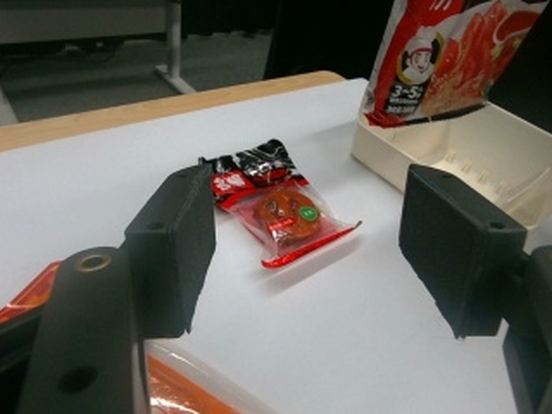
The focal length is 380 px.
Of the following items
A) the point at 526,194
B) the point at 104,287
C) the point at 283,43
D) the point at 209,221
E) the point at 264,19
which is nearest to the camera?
the point at 104,287

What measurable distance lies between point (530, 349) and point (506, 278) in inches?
0.56

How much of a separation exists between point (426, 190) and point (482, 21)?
257mm

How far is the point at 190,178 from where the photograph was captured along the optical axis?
10.0cm

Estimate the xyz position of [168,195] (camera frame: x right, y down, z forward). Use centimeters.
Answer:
(-2.6, -0.3, 9.0)

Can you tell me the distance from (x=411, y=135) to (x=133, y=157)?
323 mm

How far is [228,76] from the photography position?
2100 mm

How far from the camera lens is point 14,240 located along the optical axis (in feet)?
0.97

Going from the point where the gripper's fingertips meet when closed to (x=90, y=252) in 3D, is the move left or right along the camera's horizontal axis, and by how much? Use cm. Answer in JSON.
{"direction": "left", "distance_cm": 4.5}

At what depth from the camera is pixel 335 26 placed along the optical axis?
4.397 ft

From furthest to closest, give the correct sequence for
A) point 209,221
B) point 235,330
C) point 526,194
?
point 526,194 → point 235,330 → point 209,221

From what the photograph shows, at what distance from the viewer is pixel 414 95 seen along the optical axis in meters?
0.30

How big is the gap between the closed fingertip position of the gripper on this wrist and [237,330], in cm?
19.4

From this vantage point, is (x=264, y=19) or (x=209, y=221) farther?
(x=264, y=19)

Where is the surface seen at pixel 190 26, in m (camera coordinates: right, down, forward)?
(-0.539, -1.142, 2.380)

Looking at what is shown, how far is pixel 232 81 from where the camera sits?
2.06 metres

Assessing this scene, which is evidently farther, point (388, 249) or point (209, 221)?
point (388, 249)

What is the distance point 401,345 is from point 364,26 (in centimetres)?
121.6

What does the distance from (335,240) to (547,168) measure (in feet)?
0.88

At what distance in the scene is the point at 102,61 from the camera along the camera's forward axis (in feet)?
6.50

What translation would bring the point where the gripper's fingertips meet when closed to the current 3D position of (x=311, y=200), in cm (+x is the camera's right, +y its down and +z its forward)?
(2.7, -0.1, 26.3)

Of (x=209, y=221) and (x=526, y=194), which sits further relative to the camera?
(x=526, y=194)

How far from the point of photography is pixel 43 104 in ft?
5.24

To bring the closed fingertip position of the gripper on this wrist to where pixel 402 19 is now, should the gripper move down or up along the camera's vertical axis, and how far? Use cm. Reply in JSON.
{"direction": "up", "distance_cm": 12.4}

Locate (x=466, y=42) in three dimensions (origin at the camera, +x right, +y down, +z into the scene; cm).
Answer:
(14.6, -12.6, 28.1)

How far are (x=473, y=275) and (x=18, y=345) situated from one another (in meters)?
0.09

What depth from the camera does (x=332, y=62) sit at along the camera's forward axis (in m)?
1.41
